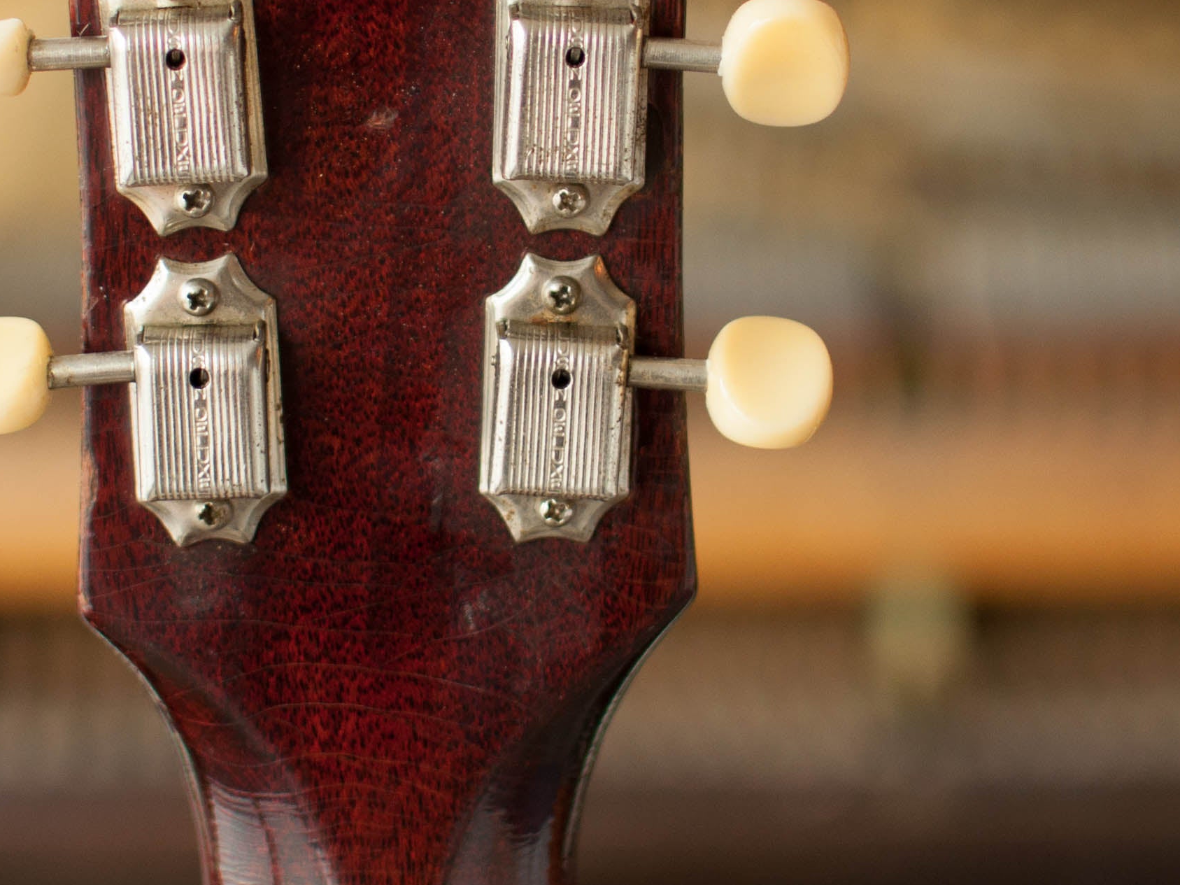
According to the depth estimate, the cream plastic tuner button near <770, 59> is 31.2 cm from the camera.
